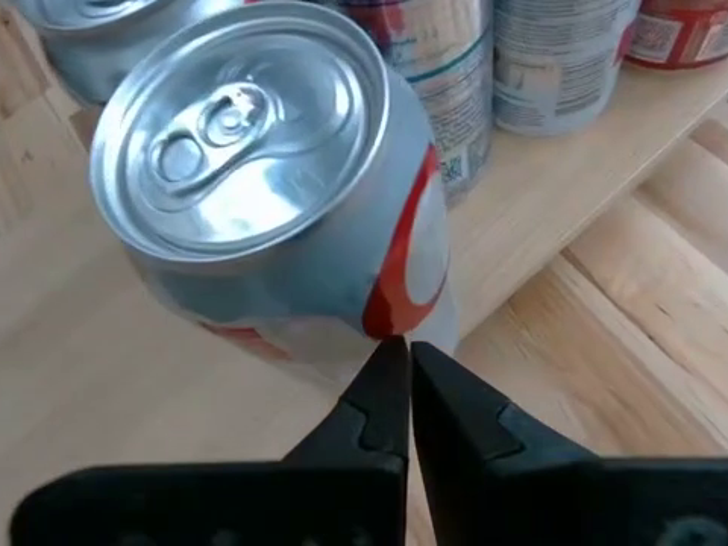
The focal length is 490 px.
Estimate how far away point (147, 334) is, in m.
0.215
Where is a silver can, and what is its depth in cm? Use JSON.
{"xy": [431, 35], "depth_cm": 12.9}
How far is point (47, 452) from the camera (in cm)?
20.3
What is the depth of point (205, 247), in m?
0.081
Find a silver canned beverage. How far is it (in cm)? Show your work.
Location: (266, 175)
Edges: (107, 220), (436, 160)
Span in pixels = √((436 - 107)² + (220 - 160)²) = 334 px
Actual span ≈ 5.9 cm
Distance from the camera = focal length × actual span / span in pixels = 490 × 5.9 / 334 = 8.7 cm
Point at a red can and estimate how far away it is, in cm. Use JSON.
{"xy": [690, 31], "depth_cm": 18.2}
